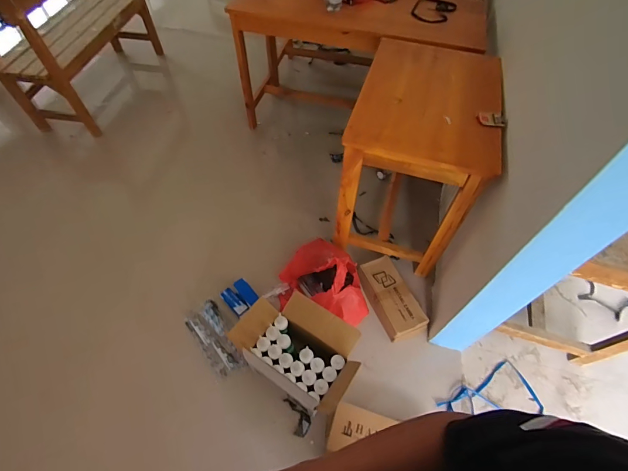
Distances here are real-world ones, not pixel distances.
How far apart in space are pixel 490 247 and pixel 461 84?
62.7cm

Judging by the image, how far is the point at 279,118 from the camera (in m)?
2.412

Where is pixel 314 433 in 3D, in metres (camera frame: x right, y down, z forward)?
(0.003, 0.726, 1.251)

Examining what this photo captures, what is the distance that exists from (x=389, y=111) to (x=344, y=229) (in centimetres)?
53.2

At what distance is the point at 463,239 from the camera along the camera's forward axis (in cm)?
128.4

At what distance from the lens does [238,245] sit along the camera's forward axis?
5.452ft

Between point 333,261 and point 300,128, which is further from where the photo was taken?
point 300,128

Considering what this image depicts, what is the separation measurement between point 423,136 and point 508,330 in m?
0.898

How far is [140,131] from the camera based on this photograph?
233.5cm

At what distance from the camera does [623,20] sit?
2.004 ft

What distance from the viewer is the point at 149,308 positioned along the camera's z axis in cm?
146.1

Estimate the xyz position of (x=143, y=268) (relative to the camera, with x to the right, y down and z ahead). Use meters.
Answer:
(-0.744, 0.142, 1.490)

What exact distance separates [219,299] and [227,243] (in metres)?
0.266

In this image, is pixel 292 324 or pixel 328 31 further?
pixel 328 31

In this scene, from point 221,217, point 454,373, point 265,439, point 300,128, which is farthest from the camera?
point 300,128

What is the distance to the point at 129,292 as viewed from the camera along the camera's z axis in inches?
56.82

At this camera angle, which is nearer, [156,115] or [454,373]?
[454,373]

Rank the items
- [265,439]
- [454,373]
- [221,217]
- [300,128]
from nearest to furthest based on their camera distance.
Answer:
[265,439] < [454,373] < [221,217] < [300,128]

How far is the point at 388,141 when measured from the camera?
3.691ft

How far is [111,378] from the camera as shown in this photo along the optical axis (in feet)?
4.531

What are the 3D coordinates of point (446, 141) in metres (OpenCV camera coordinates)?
(0.433, -0.308, 1.116)

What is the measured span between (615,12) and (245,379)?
1485 mm

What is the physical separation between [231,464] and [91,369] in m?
0.677
